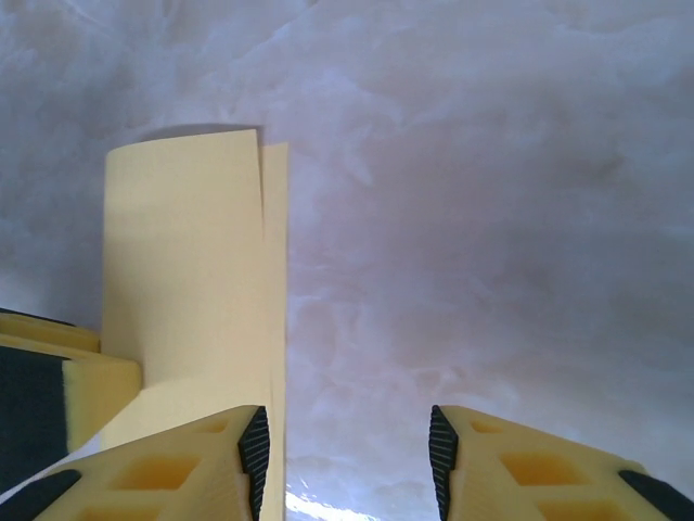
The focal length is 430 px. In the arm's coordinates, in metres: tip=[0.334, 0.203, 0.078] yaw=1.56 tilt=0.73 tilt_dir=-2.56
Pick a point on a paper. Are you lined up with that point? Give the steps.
Paper: pixel (196, 223)
Where the gripper would land, going straight down: (432, 385)
Error right in the picture ≈ -0.113 m
Error up in the picture ≈ 0.071 m
Picture right, in the arm's axes = (cos(yaw), sin(yaw)) = (cos(1.56), sin(1.56)) = (0.011, 1.000)
Picture up, in the arm's axes = (-sin(yaw), cos(yaw)) = (-1.000, 0.011)
Move = error right * picture right + error up * picture up = -0.113 * (0.011, 1.000) + 0.071 * (-1.000, 0.011) = (-0.072, -0.112) m
New position = tip + move = (0.334, 0.203) + (-0.072, -0.112) = (0.262, 0.091) m
Length of the move = sqrt((-0.072)^2 + (-0.112)^2) = 0.133 m
Lined up (within 0.02 m)? 0.133 >= 0.02, so no
